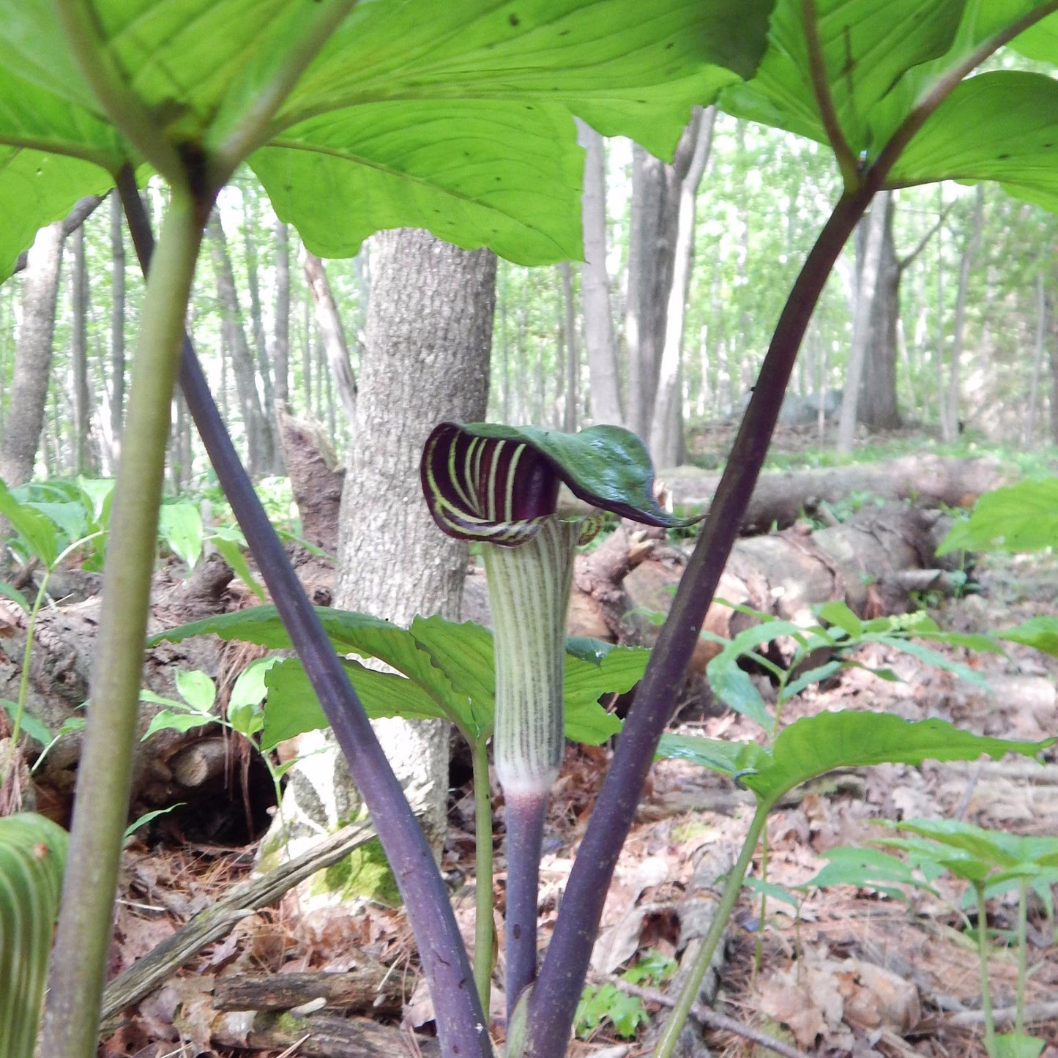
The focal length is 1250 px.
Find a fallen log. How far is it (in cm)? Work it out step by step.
Position in the image: (755, 575)
Edge pixels: (463, 610), (953, 559)
Size in pixels = √((953 − 463)² + (610 − 559)²) = 493 px
Real size ≈ 94.7 cm
Depth = focal length × real size ÷ size in pixels = 1250 × 94.7 ÷ 493 = 240.1 cm
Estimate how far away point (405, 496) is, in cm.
132.7
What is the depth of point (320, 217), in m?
0.729
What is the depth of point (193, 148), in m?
0.464
